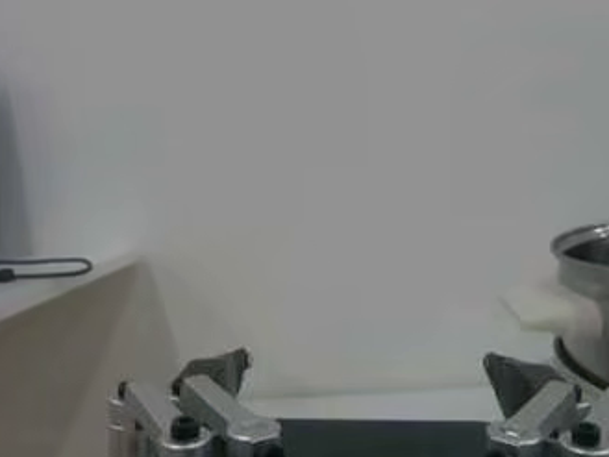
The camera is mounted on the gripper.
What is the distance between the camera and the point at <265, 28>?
29.6 in
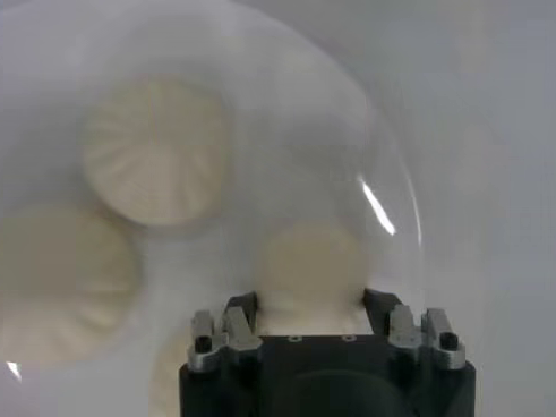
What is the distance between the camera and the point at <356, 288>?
9.0 in
